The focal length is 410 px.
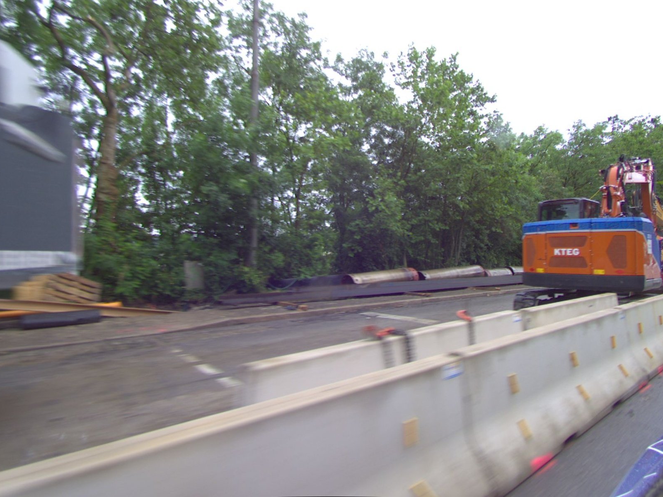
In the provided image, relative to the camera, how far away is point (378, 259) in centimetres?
1806

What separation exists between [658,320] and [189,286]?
10560mm

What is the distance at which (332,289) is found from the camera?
1193 centimetres

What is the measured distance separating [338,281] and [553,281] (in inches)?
281

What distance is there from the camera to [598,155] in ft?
114

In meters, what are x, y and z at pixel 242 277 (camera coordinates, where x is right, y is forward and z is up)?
(-2.61, 12.07, -0.81)

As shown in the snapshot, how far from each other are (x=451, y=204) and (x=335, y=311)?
1288cm

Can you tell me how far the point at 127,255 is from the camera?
10617mm

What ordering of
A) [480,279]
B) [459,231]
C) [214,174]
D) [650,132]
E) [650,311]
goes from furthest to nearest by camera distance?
[650,132]
[459,231]
[480,279]
[214,174]
[650,311]

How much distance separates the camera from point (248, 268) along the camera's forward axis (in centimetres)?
1210

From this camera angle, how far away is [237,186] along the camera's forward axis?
11.4 meters

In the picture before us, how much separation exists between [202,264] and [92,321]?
4.25 metres

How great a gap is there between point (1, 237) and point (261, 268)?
991cm

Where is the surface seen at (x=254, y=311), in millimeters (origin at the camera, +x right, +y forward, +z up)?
(-1708, 9103, -1342)

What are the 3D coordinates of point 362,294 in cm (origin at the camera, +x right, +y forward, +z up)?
(100, 1315, -142)

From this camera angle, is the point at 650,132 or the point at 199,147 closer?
the point at 199,147

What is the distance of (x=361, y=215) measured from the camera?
17.6 metres

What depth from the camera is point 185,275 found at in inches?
450

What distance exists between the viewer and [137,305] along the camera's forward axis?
9.22 m

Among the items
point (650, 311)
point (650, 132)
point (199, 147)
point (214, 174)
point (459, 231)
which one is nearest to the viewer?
point (650, 311)

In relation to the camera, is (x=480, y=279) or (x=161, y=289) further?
(x=480, y=279)

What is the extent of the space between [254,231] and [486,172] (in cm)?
1058

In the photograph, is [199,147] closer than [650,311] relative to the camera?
No
